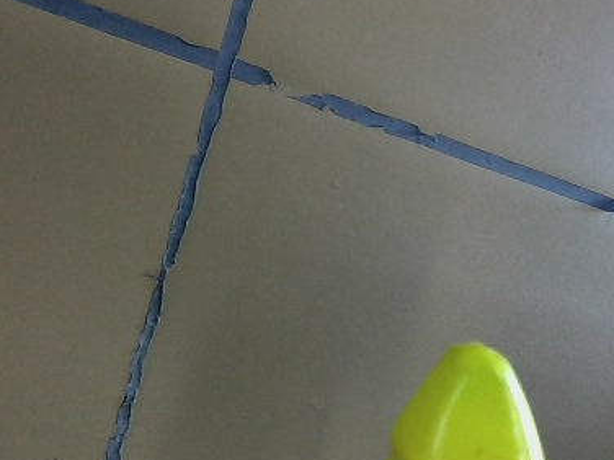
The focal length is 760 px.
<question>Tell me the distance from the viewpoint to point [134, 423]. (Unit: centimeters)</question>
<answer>38.3 centimeters.</answer>
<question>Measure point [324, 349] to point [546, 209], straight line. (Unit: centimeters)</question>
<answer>18.2 centimeters.</answer>
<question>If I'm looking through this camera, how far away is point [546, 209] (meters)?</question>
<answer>0.499 meters.</answer>
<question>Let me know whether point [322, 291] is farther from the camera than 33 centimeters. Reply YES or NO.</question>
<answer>YES.</answer>
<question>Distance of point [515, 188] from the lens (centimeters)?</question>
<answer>48.3 centimeters.</answer>
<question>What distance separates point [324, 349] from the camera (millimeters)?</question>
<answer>431 millimeters.</answer>
